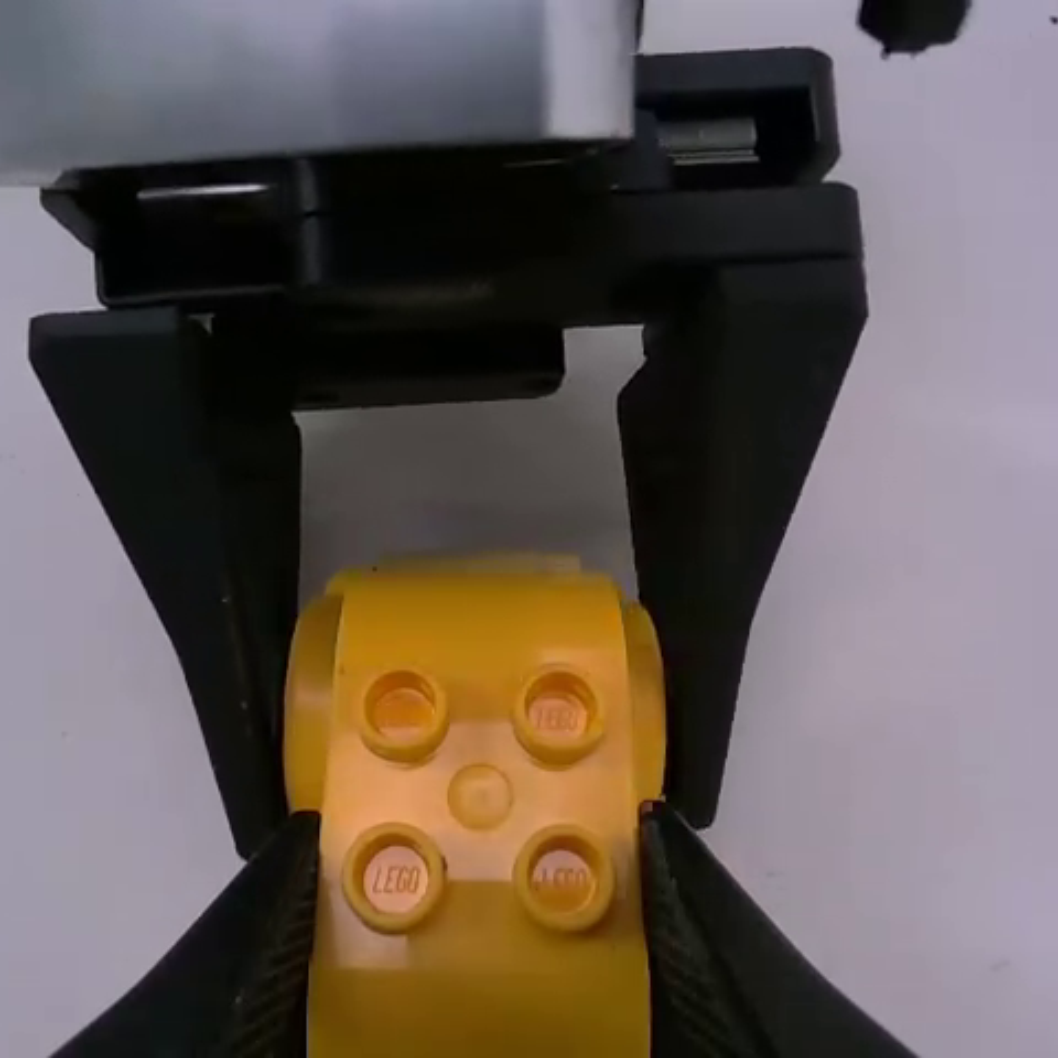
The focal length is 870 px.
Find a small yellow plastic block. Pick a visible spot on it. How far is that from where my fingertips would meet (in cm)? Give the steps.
Where the fingertips would meet: pixel (476, 856), depth ≈ 9.5 cm
Small yellow plastic block: pixel (474, 699), depth ≈ 9.2 cm
Ahead = object depth − fingertip depth = 9.2 − 9.5 = -0.3 cm
Right of the fingertips ≈ 0.0 cm
Down from the fingertips ≈ -1.8 cm
Distance = √(ahead² + right² + down²) = √((-0.3)² + 0.0² + (-1.8)²) = 1.8 cm
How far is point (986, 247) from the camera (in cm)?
21.6
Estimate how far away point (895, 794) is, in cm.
14.7
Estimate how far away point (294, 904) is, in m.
0.079
